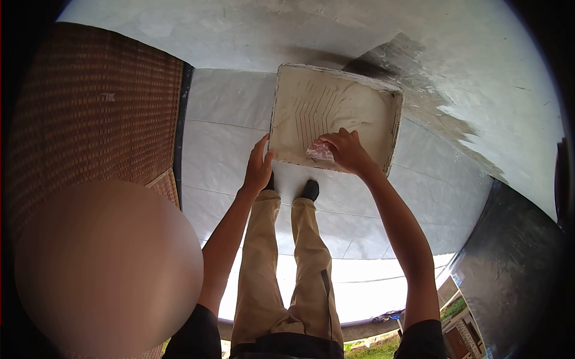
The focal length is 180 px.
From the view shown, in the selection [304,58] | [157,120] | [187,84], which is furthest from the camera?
[187,84]

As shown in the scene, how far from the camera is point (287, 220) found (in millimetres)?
1132

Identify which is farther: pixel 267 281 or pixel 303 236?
pixel 303 236

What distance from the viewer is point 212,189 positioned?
3.436 ft

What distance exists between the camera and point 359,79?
16.51 inches

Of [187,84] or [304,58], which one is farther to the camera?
[187,84]

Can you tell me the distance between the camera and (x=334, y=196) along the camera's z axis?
1.097m

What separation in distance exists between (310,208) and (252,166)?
0.613 meters

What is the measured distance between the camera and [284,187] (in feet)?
3.464

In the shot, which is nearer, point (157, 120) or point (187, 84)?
point (157, 120)

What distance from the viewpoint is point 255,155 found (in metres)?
0.468

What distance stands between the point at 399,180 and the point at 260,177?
3.451 feet

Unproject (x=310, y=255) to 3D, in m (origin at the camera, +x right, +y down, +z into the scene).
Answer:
(0.096, 0.294, 0.708)

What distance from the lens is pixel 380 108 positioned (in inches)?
18.75

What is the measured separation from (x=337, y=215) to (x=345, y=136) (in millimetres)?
840

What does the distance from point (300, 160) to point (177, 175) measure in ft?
2.960

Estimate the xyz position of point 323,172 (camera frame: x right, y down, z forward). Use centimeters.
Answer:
(20.6, -6.4, 104.1)

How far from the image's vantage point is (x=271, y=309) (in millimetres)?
483

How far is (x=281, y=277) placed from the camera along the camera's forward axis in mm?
1393

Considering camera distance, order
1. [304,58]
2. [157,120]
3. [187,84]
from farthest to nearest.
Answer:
[187,84] > [157,120] > [304,58]

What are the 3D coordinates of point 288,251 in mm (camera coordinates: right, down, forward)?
(10, 478, 1252)

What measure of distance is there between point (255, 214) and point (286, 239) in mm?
414

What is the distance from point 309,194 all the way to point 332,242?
41.5 cm
